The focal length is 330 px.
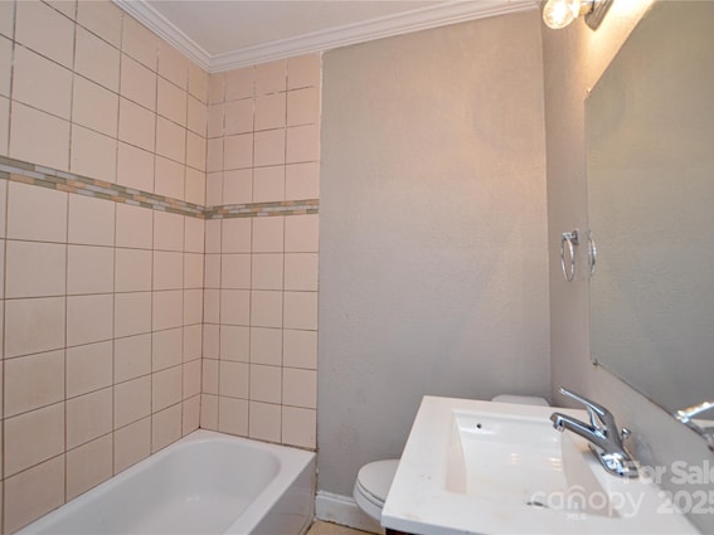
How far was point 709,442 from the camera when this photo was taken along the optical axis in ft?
1.73

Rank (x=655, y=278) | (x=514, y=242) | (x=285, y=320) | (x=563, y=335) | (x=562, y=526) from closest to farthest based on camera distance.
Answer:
(x=562, y=526) → (x=655, y=278) → (x=563, y=335) → (x=514, y=242) → (x=285, y=320)

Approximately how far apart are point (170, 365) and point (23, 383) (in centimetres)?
66

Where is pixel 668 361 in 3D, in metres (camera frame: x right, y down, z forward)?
(0.61, 0.18, 0.66)

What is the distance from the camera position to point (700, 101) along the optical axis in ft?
1.86

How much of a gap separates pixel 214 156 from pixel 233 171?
18 centimetres

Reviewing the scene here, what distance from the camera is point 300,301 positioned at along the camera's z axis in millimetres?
1842

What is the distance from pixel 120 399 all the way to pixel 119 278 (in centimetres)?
57

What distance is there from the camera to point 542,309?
1.53m

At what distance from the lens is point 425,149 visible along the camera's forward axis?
66.4 inches

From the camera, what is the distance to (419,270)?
1.68 meters

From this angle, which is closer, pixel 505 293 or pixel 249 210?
pixel 505 293

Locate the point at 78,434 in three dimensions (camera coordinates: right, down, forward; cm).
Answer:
(-118, 71, 137)

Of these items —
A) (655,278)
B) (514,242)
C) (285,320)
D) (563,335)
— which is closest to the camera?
(655,278)

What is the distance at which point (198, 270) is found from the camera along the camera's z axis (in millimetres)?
2004

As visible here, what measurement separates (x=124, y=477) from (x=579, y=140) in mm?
2348

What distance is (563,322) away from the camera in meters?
1.33

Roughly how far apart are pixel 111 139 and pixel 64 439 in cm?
131

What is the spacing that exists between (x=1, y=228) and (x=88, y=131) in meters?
0.54

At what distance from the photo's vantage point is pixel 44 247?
4.11ft

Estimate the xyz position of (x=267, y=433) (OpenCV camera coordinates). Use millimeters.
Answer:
(-516, 954, 1885)

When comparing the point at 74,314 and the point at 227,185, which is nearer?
the point at 74,314

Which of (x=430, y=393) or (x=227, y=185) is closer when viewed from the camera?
(x=430, y=393)
